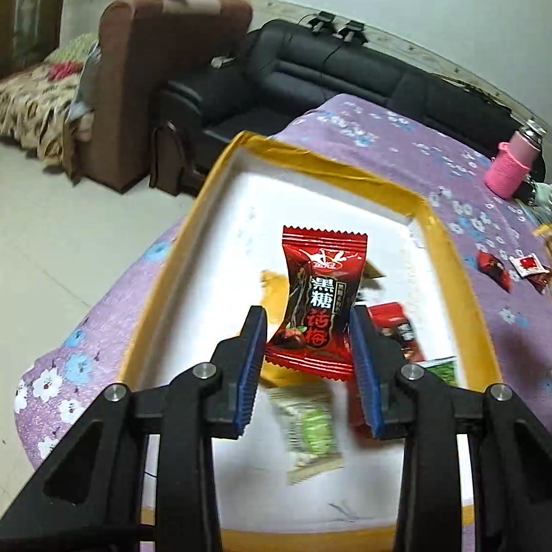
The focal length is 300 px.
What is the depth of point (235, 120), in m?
1.24
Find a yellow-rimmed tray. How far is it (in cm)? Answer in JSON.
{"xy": [264, 184], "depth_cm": 29.7}
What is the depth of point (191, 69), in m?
1.20
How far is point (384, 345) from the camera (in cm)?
8.9
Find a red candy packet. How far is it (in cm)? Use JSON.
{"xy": [324, 262], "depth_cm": 13.1}
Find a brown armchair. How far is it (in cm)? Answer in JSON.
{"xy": [152, 38], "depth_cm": 85.8}
